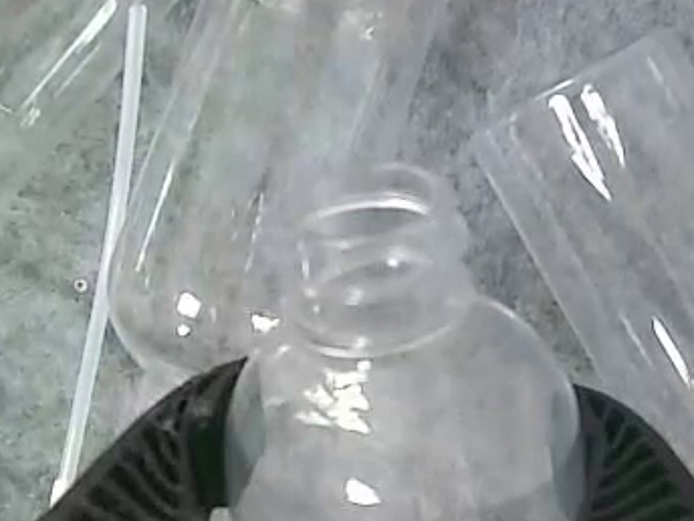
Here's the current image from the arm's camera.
**what's the real distance the point at <684, 372> to the point at <237, 376>
Roughly is fine.**
Somewhere around 0.10 meters.

**Camera distance of the point at <237, 376>? Roughly is fine.**
Estimated at 0.14 meters.

**What depth would a depth sensor at the camera report for the point at <684, 372>? Roughly is fine.**
Close to 0.19 meters.

**the depth at the point at <43, 223>? Roughly is fine.**
About 0.19 meters from the camera.

**How far away from the viewer does the point at <226, 328> sit? Roughly is fine.**
Roughly 0.18 meters.

**Estimate how far from the lens the point at <525, 11> is. Roughly is fine.**
0.19 meters, roughly.

